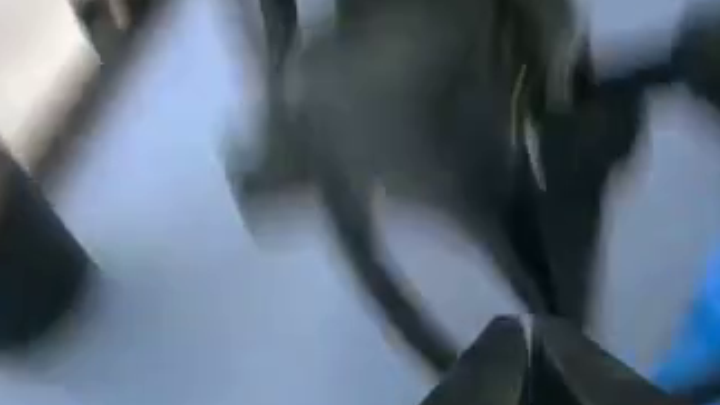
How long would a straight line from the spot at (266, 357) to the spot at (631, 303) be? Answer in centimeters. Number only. 18.4
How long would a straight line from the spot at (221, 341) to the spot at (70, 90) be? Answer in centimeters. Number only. 28.9
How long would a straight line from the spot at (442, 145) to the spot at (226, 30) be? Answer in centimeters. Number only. 43.6
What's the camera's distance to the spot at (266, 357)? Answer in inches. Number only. 14.8
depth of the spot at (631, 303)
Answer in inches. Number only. 12.1
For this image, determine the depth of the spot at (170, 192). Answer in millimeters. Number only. 484
